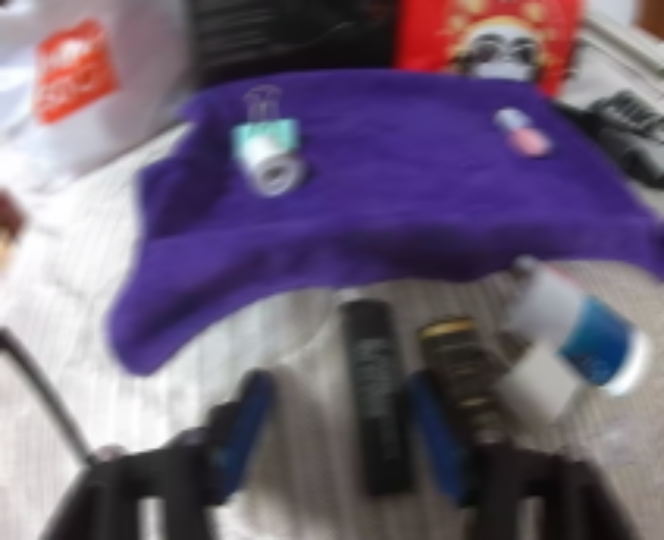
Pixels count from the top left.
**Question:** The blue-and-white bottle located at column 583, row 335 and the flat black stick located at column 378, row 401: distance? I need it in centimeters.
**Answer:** approx. 9.1 cm

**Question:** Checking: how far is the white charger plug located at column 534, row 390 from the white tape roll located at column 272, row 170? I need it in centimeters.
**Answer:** approx. 17.2 cm

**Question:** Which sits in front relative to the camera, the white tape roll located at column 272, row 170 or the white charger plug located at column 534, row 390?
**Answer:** the white charger plug

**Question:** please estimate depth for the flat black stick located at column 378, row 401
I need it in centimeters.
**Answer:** approx. 10.7 cm

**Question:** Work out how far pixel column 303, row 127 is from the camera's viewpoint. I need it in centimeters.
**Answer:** approx. 23.6 cm

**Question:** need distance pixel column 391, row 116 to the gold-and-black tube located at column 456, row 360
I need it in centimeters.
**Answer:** approx. 21.7 cm

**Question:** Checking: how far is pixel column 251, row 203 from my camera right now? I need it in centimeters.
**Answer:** approx. 17.8 cm

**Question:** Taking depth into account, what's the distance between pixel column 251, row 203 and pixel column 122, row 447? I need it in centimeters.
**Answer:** approx. 15.0 cm

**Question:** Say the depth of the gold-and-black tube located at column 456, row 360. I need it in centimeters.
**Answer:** approx. 11.5 cm

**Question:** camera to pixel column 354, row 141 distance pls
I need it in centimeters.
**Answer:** approx. 21.9 cm

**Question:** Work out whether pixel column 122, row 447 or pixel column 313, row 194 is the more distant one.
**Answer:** pixel column 313, row 194

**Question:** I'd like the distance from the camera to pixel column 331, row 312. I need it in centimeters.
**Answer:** approx. 14.2 cm

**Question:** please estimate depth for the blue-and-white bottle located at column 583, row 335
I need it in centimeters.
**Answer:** approx. 9.6 cm

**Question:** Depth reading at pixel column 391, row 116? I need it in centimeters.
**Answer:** approx. 24.6 cm

